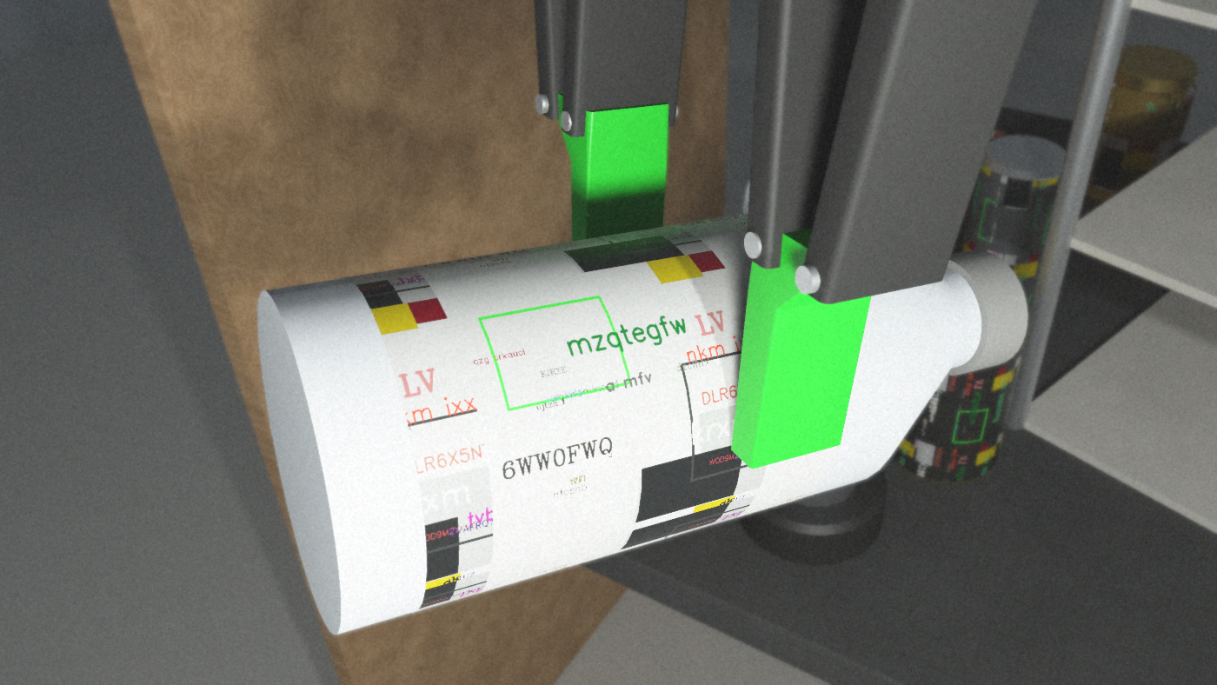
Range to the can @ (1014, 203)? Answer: 79.1cm
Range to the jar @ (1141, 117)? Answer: 90.3cm
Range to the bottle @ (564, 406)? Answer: 19.0cm
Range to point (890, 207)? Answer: 16.0cm
